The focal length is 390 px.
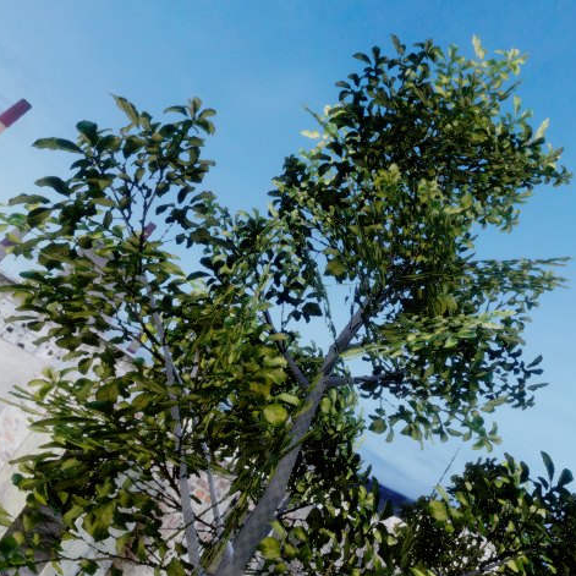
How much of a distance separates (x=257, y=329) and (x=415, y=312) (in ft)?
7.41

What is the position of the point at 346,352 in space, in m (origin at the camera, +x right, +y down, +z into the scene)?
(0.57, 0.62, 3.63)

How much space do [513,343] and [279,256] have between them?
3075 millimetres

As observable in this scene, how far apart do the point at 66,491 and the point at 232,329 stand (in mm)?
1747

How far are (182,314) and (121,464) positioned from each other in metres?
1.59

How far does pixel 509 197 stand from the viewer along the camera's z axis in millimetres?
6221

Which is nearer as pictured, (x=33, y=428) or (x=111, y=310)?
(x=33, y=428)

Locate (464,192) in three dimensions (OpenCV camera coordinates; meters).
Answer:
(3.03, -1.61, 6.49)

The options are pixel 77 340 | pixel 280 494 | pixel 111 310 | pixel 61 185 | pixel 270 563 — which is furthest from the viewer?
pixel 280 494

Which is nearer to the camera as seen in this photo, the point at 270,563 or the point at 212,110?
the point at 212,110

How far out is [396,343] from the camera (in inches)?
138

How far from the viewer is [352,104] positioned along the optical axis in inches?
192

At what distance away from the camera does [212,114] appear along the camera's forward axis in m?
2.37

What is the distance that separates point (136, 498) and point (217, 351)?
166 centimetres

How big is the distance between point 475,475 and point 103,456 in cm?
1125

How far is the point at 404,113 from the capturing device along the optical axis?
14.2ft

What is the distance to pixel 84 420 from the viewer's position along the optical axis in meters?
2.14

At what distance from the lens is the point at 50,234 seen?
3.12 m

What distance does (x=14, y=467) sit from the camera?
13.3 meters

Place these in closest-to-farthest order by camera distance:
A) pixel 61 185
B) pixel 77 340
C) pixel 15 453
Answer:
pixel 61 185
pixel 77 340
pixel 15 453

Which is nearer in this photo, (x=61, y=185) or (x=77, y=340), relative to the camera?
(x=61, y=185)

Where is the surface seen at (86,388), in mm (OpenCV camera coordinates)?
(-1419, 727, 2927)

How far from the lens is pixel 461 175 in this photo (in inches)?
191
